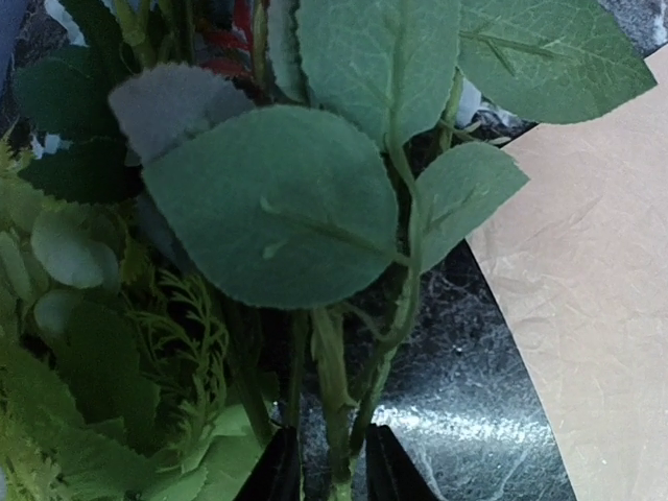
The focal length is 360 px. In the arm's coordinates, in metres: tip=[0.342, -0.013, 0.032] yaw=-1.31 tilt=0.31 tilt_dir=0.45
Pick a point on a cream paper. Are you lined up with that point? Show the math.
Cream paper: at (571, 255)
Where the gripper would land: (336, 408)
Offset right in the image ≈ 0.077 m
Offset up in the image ≈ 0.050 m
Image right, in the arm's axes = (cos(yaw), sin(yaw)) = (cos(-1.31), sin(-1.31)) = (0.258, -0.966)
Image up, in the arm's axes = (-sin(yaw), cos(yaw)) = (0.966, 0.258)
Move = offset right × image right + offset up × image up = 0.077 × (0.258, -0.966) + 0.050 × (0.966, 0.258) = (0.068, -0.061) m
New position = tip + move = (0.342, -0.013) + (0.068, -0.061) = (0.410, -0.074) m
Distance to move = √(0.068² + (-0.061)²) = 0.091 m
Lined up (within 0.02 m)? 0.091 ≥ 0.02, so no
